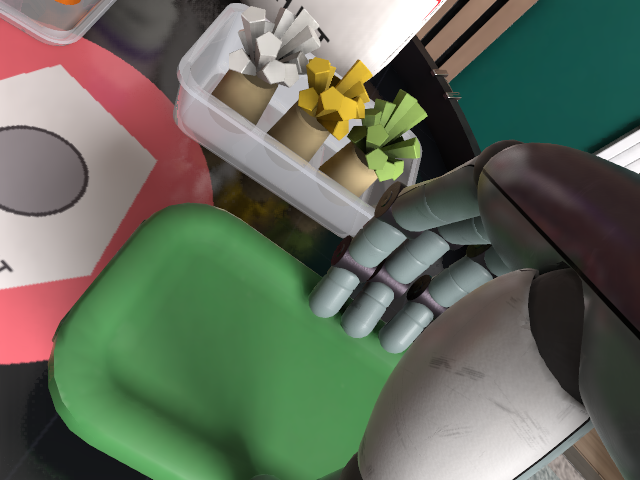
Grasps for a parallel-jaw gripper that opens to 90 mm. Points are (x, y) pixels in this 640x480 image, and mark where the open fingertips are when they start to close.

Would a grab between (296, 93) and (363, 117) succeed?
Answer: Yes

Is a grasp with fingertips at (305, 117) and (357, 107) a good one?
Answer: Yes

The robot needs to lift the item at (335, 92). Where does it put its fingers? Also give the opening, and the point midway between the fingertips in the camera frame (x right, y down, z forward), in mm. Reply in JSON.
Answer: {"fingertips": [[298, 121], [361, 103]], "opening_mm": 53, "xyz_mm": [7, -70, 272]}

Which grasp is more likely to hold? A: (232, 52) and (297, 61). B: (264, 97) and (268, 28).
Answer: A

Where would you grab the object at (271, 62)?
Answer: [[236, 44], [298, 76]]

